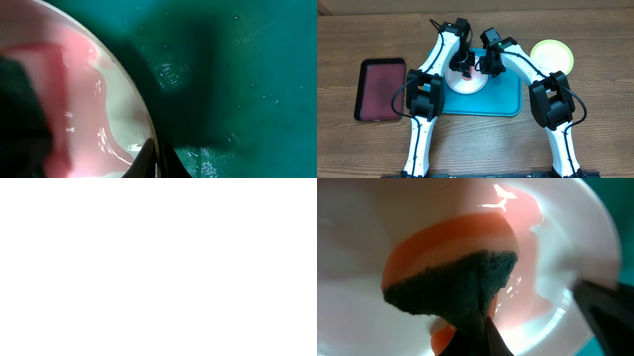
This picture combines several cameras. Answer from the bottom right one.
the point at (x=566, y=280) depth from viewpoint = 0.104 metres
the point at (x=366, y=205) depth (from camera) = 0.062 metres
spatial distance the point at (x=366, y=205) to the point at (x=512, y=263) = 0.070 metres
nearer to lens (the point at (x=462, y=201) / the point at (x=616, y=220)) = the point at (x=462, y=201)
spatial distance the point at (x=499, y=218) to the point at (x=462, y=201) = 0.019 metres
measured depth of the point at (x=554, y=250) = 0.092 metres
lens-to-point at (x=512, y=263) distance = 0.085 metres
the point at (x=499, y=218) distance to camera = 0.076 metres
